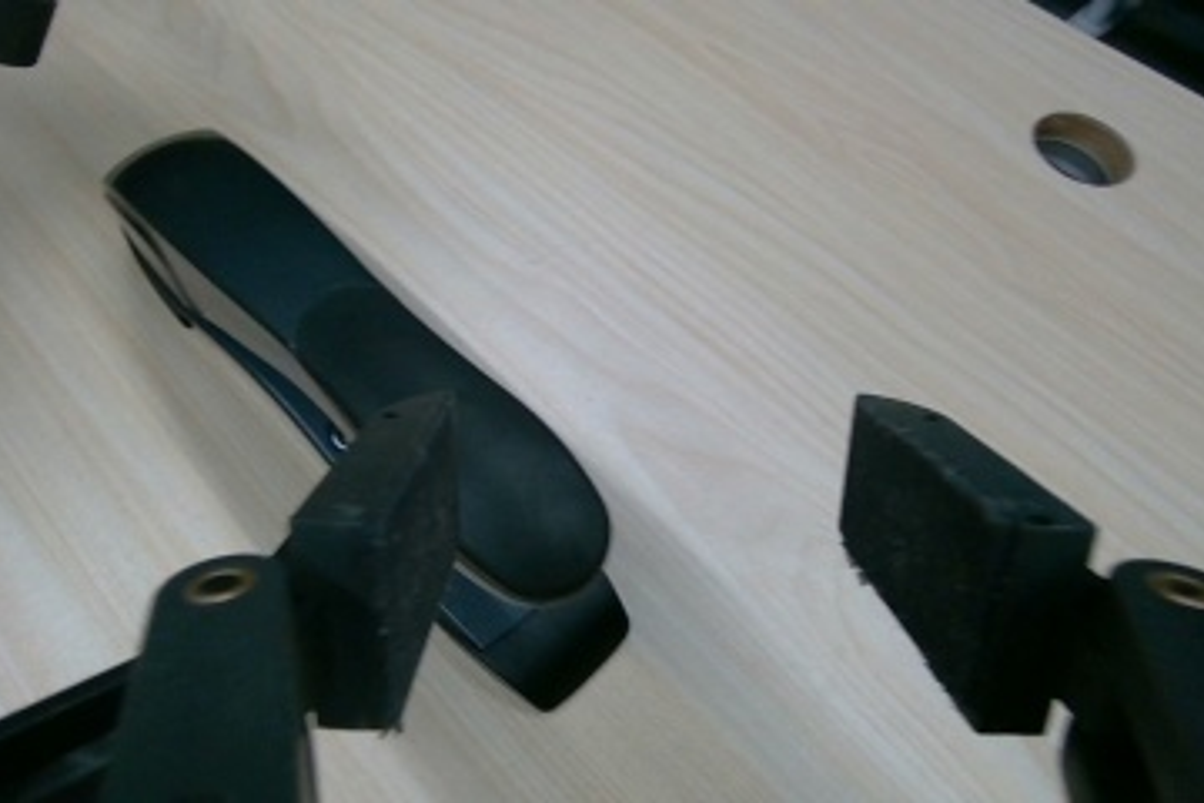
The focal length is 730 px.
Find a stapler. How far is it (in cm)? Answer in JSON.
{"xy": [262, 279], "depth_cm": 18.5}
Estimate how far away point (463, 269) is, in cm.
29.2
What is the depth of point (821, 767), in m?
0.216
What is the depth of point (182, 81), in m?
0.332
